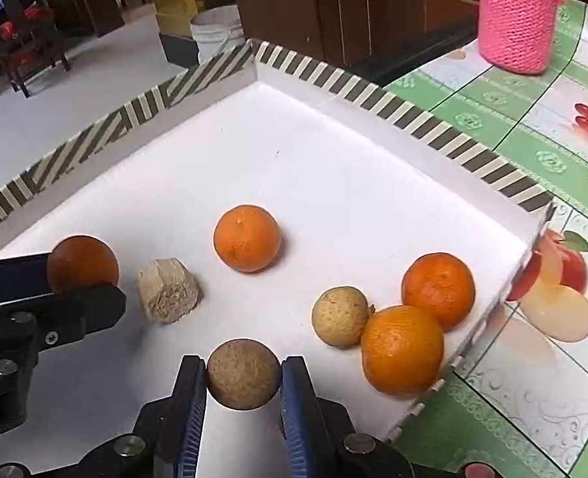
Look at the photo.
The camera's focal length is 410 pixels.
[request] Tell me the distance from the camera to the pale brown ball-shaped fruit at <339, 316>. Use m. Answer in a sentence.
[reply] Seen from the camera, the pale brown ball-shaped fruit at <339, 316> lies at a depth of 0.151 m.
[request] Which is more close to camera, the beige rough chunk at <167, 290> or the small tan round fruit at <242, 374>? Answer in a sentence.
[reply] Looking at the beige rough chunk at <167, 290> and the small tan round fruit at <242, 374>, the camera sits closer to the small tan round fruit.
[request] What is the distance between the camera and point <349, 424>, in m? Answer in a sentence.
[reply] In camera coordinates, point <349, 424> has a depth of 0.087 m.
[request] Could you figure out which of point <160, 365> and point <157, 143> is farther away? Answer in a sentence.
[reply] For point <160, 365> versus point <157, 143>, the deeper object is point <157, 143>.
[request] Estimate how far from the lens point <309, 124> is. Use m. Answer in a sentence.
[reply] The z-distance from the camera to point <309, 124> is 0.253 m.
